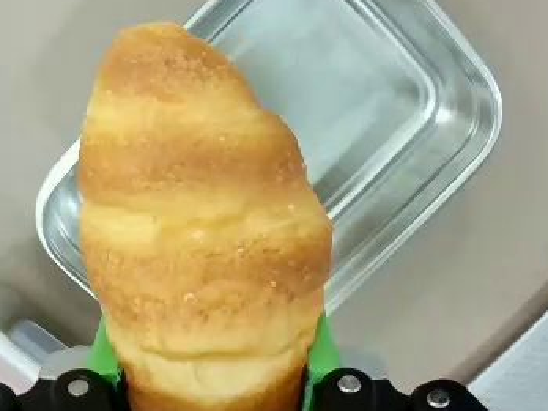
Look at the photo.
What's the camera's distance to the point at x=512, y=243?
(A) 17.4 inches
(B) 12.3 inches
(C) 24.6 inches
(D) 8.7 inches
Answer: B
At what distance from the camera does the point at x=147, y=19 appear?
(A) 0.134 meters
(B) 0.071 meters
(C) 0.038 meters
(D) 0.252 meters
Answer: D
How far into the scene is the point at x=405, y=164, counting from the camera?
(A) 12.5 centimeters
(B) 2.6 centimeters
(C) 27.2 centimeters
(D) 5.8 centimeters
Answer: C
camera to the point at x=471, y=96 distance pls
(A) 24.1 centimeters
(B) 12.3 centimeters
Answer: A
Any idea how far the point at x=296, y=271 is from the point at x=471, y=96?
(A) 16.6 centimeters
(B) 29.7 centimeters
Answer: A
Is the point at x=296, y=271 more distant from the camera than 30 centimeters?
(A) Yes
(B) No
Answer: B
